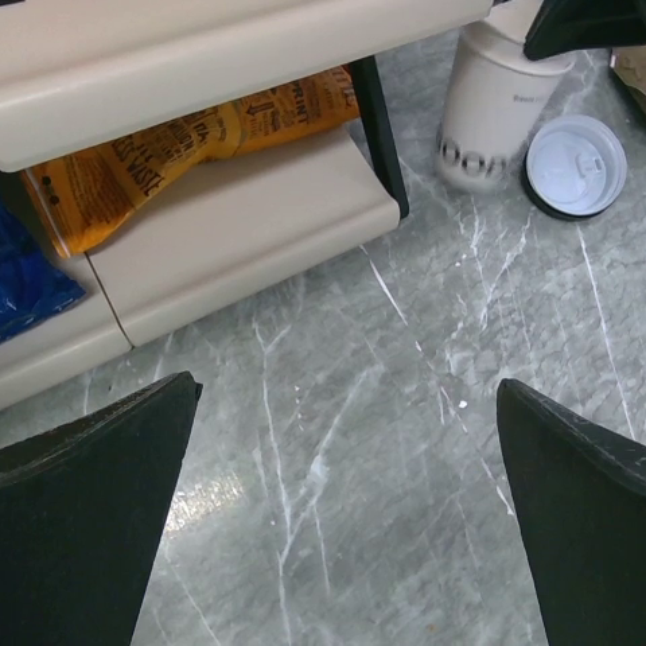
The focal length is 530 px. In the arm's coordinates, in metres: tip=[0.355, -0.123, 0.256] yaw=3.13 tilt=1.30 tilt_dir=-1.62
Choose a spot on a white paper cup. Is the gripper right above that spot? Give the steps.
White paper cup: pixel (498, 94)
Where the gripper would land: (301, 487)
Error right in the image ≈ 0.117 m
Error up in the image ≈ 0.258 m
Image right, in the arm's axes = (cos(yaw), sin(yaw)) = (cos(3.13), sin(3.13)) = (-1.000, 0.012)
Image up, in the arm's axes = (-sin(yaw), cos(yaw)) = (-0.012, -1.000)
Move = error right × image right + error up × image up = 0.117 × (-1.000, 0.012) + 0.258 × (-0.012, -1.000) = (-0.120, -0.257) m
Goal = tip + move = (0.355, -0.123) + (-0.120, -0.257) = (0.235, -0.380) m
Length of the move = √((-0.120)² + (-0.257)²) = 0.284 m
Lined up (within 0.02 m)? 0.284 ≥ 0.02, so no
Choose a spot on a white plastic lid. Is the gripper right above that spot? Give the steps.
White plastic lid: pixel (576, 158)
Where the gripper would land: (301, 487)
Error right in the image ≈ 0.233 m
Error up in the image ≈ 0.296 m
Image right, in the arm's axes = (cos(yaw), sin(yaw)) = (cos(3.13), sin(3.13)) = (-1.000, 0.012)
Image up, in the arm's axes = (-sin(yaw), cos(yaw)) = (-0.012, -1.000)
Move = error right × image right + error up × image up = 0.233 × (-1.000, 0.012) + 0.296 × (-0.012, -1.000) = (-0.237, -0.293) m
Goal = tip + move = (0.355, -0.123) + (-0.237, -0.293) = (0.118, -0.416) m
Length of the move = √((-0.237)² + (-0.293)²) = 0.377 m
Lined up (within 0.02 m)? 0.377 ≥ 0.02, so no
